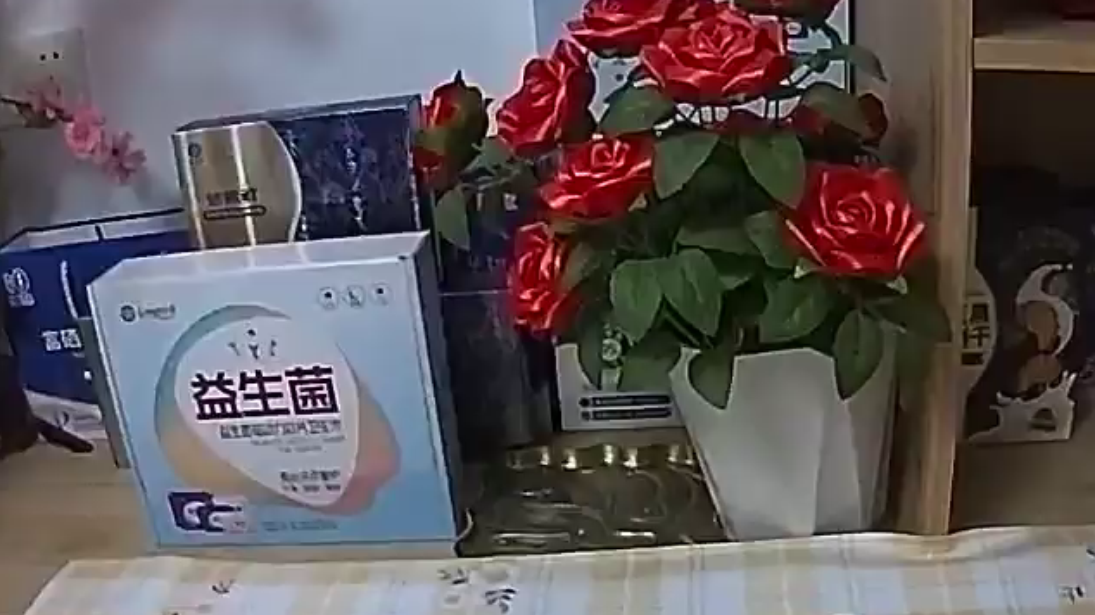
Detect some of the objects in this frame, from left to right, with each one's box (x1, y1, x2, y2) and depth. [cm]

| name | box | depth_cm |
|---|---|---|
| light blue box | [90, 235, 463, 551] | 79.0 |
| red artificial rose | [413, 74, 489, 188] | 72.7 |
| red artificial rose | [497, 40, 592, 152] | 61.9 |
| red artificial rose | [506, 223, 577, 337] | 66.9 |
| red artificial rose | [539, 135, 655, 223] | 58.1 |
| red artificial rose | [641, 3, 791, 102] | 54.9 |
| white flower pot | [672, 349, 896, 541] | 72.5 |
| red artificial rose | [782, 164, 927, 280] | 58.8 |

